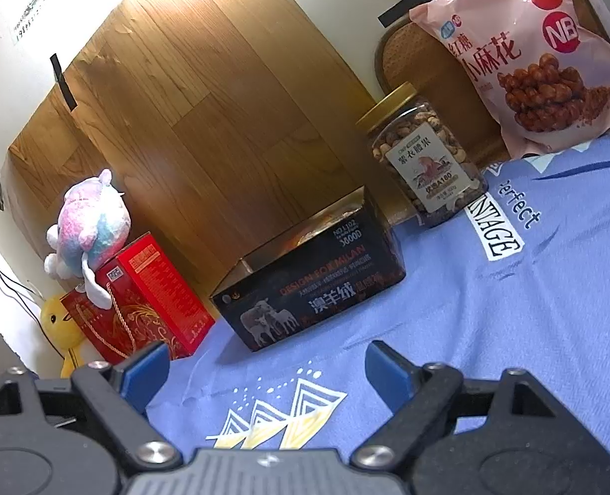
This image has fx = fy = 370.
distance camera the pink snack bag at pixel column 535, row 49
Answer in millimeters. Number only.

282

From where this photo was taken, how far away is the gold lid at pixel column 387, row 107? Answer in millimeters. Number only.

388

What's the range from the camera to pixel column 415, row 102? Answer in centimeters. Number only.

38.6

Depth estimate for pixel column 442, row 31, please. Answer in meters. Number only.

0.375

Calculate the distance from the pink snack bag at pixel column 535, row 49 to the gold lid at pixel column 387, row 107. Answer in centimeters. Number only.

18.5

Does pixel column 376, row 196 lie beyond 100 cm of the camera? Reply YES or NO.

NO

